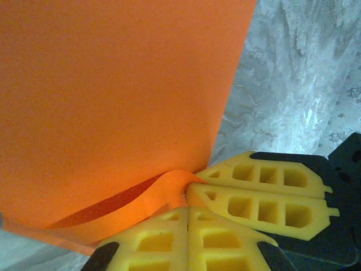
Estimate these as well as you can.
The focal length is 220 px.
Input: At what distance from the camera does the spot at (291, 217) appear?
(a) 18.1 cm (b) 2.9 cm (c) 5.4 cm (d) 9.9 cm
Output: (d) 9.9 cm
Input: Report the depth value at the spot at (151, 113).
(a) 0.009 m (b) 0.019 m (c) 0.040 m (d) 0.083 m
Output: (d) 0.083 m
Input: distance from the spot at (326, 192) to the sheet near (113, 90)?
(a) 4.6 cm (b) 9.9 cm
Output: (b) 9.9 cm
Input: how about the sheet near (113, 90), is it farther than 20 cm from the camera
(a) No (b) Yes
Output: (a) No
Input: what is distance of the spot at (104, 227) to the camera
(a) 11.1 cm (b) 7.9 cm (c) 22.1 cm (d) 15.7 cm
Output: (b) 7.9 cm
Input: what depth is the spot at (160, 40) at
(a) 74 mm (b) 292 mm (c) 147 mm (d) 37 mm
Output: (a) 74 mm
